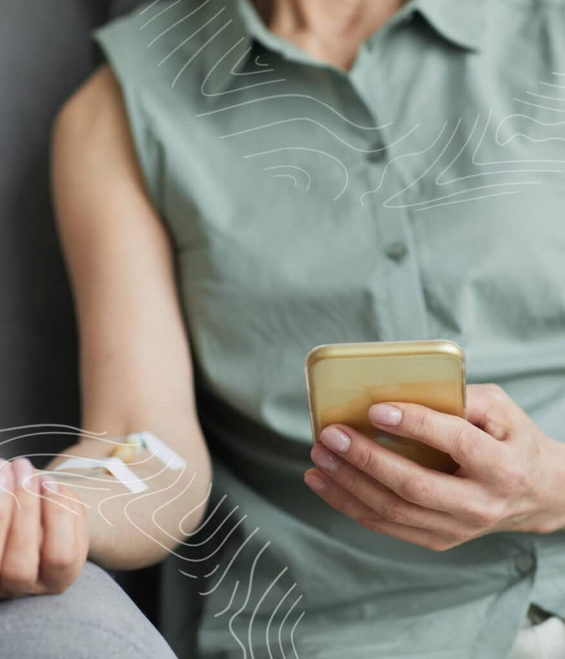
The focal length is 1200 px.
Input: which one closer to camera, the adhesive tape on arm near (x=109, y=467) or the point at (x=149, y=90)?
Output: The adhesive tape on arm near (x=109, y=467).
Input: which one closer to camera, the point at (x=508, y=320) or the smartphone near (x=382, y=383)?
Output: The smartphone near (x=382, y=383).
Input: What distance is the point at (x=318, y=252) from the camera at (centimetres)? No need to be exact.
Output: Around 68 cm.
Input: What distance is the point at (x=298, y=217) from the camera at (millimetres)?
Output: Around 685 mm.
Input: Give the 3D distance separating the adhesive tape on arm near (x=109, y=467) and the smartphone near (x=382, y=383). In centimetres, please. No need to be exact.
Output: Around 15 cm.
